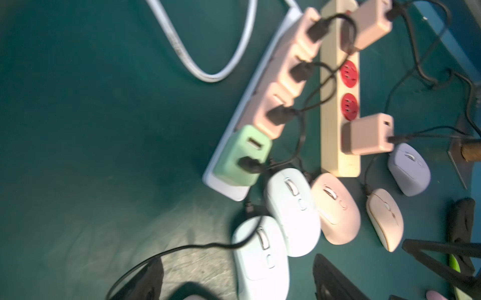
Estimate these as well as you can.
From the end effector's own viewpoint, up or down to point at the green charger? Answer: Shift up, then it points at the green charger.
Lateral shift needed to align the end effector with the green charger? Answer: My estimate is 8 mm to the right.
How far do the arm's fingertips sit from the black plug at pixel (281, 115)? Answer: roughly 91 mm
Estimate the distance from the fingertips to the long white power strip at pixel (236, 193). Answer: 74 mm away.
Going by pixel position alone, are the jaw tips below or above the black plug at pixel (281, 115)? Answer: The jaw tips appear below the black plug at pixel (281, 115) in the picture.
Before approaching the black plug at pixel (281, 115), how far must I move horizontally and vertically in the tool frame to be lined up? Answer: It's 31 mm to the right and 62 mm up in the gripper's frame.
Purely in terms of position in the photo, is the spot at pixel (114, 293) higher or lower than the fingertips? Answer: In the photo, the spot at pixel (114, 293) appears lower than the fingertips.
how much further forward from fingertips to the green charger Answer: 54 mm forward.
